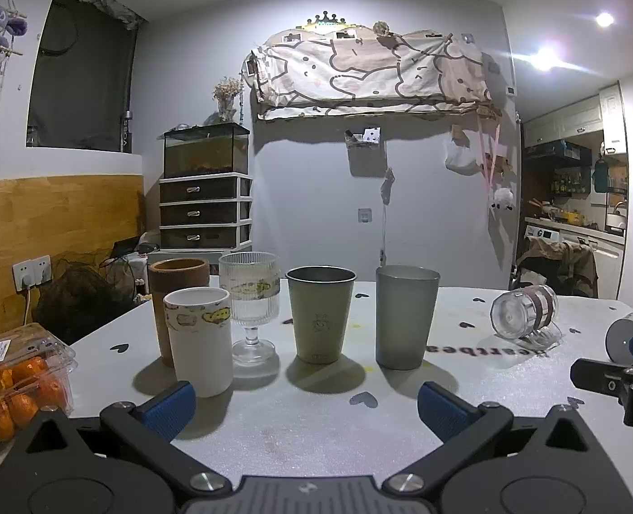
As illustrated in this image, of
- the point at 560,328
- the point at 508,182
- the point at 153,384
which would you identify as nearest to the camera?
the point at 153,384

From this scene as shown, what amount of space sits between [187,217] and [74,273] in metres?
0.476

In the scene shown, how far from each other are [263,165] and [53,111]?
35.51 inches

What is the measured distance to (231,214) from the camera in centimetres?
118.9

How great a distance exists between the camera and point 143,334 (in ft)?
1.485

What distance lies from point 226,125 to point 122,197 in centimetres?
56.0

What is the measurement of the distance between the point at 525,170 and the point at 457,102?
252.5 centimetres

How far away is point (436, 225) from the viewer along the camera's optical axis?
1301 millimetres

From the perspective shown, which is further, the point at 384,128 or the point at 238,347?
the point at 384,128

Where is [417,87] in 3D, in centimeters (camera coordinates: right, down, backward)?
(39.8, -68.8, -118.1)

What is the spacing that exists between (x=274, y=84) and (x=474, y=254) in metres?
1.069

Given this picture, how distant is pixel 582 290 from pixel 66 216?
6.921ft

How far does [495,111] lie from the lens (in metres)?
1.145

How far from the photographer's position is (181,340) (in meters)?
0.282

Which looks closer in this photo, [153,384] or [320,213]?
[153,384]

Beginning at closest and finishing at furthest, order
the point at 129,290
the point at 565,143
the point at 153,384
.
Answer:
the point at 153,384, the point at 129,290, the point at 565,143

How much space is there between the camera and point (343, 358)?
402 mm

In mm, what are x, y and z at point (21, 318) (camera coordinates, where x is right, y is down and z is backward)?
(-909, 147, -726)

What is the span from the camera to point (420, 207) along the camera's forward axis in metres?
1.300

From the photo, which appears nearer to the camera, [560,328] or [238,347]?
[238,347]

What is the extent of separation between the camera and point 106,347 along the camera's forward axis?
0.402 metres

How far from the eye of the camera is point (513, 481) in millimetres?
48

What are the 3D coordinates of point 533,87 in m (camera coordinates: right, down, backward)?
(1.672, -1.398, -1.983)
